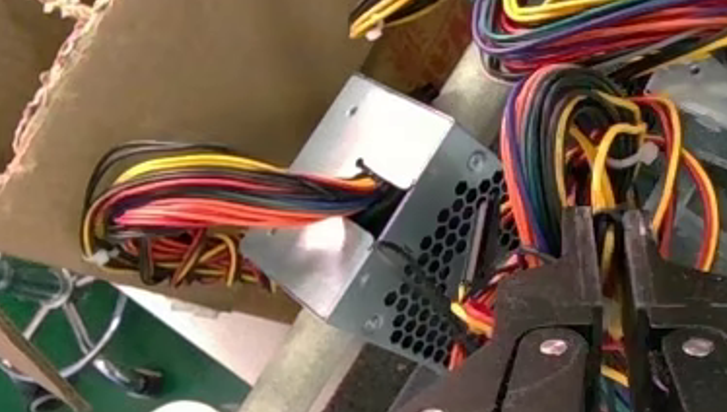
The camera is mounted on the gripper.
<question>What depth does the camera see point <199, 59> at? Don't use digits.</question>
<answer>fifteen inches</answer>
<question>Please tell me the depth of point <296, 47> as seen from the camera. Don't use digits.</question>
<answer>seventeen inches</answer>
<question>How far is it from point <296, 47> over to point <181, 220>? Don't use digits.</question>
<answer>five inches</answer>
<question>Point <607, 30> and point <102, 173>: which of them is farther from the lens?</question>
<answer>point <102, 173></answer>
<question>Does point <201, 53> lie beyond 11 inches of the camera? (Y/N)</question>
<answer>Y</answer>
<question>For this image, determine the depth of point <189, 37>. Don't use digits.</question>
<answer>fifteen inches</answer>
